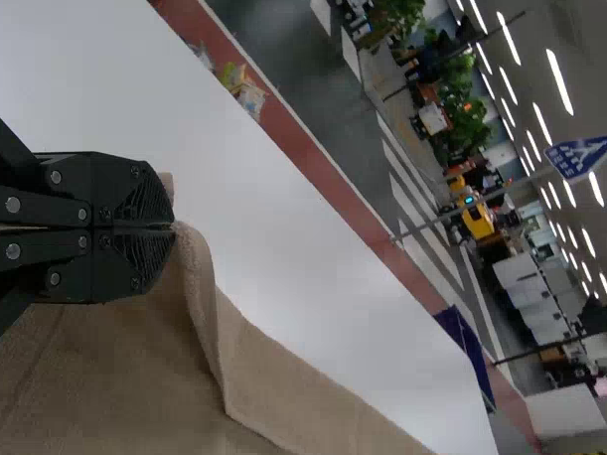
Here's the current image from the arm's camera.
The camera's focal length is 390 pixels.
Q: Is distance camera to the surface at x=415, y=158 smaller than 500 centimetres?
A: No
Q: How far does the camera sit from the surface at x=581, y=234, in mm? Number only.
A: 8566
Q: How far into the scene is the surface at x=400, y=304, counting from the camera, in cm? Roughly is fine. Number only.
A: 77
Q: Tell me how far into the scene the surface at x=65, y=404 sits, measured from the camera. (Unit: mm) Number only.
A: 231
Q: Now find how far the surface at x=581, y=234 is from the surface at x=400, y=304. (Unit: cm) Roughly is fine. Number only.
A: 982
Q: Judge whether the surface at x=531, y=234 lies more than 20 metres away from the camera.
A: No
